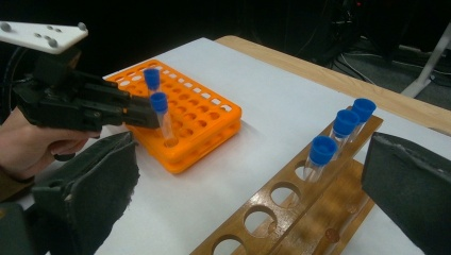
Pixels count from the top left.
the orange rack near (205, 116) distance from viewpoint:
31.0 centimetres
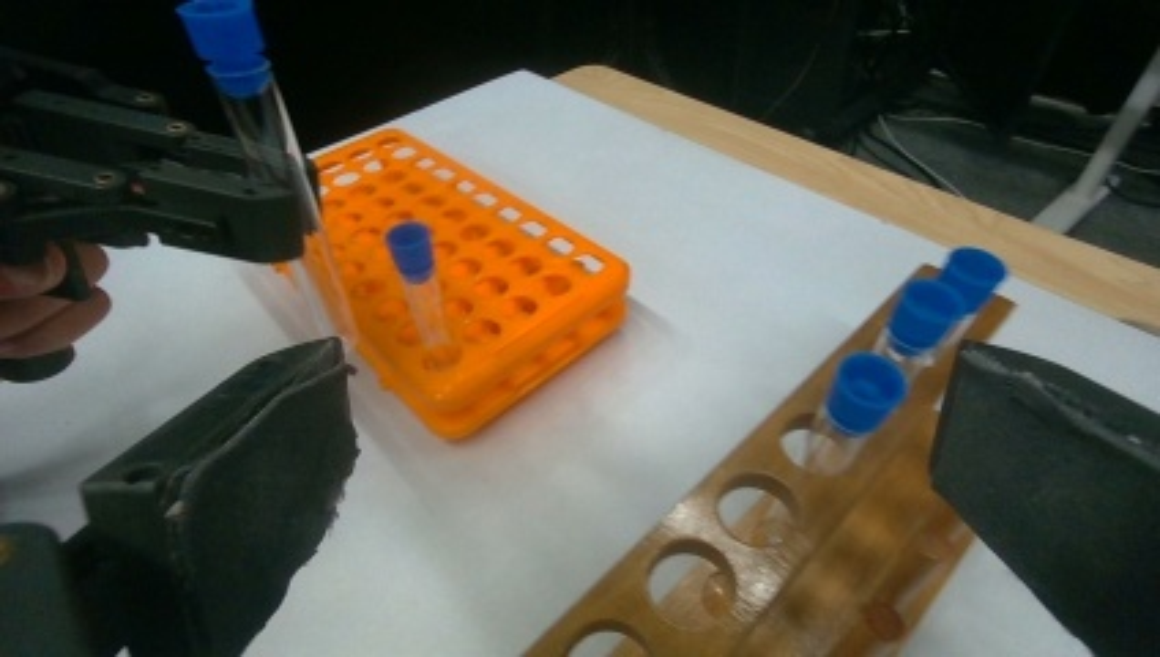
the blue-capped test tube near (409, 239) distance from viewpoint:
21.6 centimetres
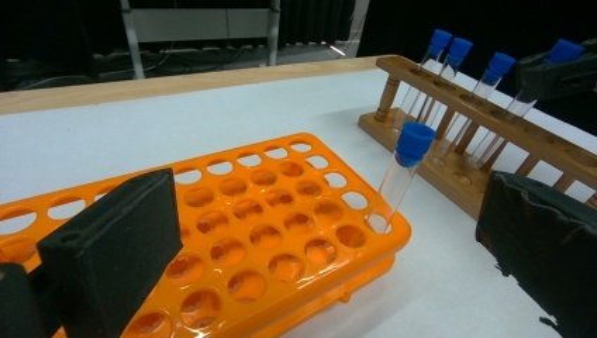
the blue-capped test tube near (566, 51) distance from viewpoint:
21.1 centimetres
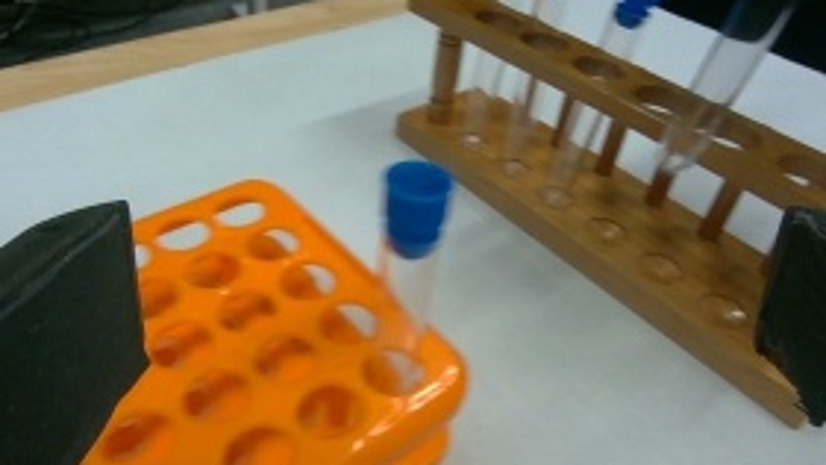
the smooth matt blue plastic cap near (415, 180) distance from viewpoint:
14.7 centimetres
